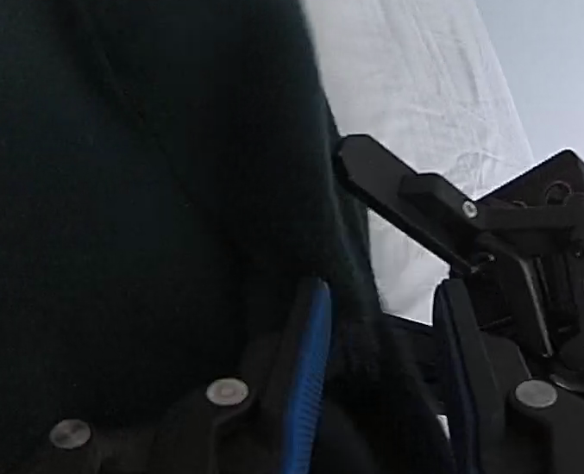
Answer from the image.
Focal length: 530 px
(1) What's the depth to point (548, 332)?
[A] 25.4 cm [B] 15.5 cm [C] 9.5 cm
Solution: B
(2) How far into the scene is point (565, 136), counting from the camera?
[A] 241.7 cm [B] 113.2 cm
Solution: B
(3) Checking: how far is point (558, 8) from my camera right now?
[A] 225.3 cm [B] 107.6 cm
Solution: B
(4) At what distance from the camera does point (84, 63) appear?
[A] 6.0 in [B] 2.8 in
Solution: A
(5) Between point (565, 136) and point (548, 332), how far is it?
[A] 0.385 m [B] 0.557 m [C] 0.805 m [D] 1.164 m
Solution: D
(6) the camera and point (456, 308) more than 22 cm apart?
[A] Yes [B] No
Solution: B
